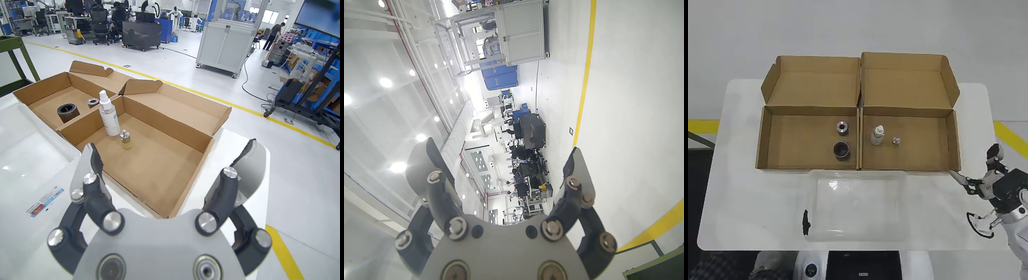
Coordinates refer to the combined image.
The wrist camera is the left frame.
Prompt: Compare the depth of the white spray bottle located at (x=107, y=116) and the surface at (x=204, y=105). Which is farther? Tell me briefly.
Response: The surface at (x=204, y=105) sits farther back.

Prompt: Ranking the surface at (x=236, y=28) and the dark sleeve located at (x=68, y=112) by distance from the camera, which comes out farther? Tell me briefly.
Response: The surface at (x=236, y=28) is further.

Prompt: I need the actual distance from the white spray bottle located at (x=107, y=116) to the dark sleeve located at (x=68, y=112), not the on-screen one. Tell me briefly.
Response: Looks like 11.8 cm.

Prompt: I'd like the distance from the camera to the surface at (x=42, y=236). Tell me briefly.
Response: I'd say 21.4 cm.

Prompt: Now find how far the surface at (x=168, y=140) is from the surface at (x=204, y=105). Tell me briefly.
Response: Straight line: 24.9 cm.

Prompt: If I'm looking through this camera, how far away is the surface at (x=159, y=163)? Tell me briefly.
Response: About 33.9 cm from the camera.

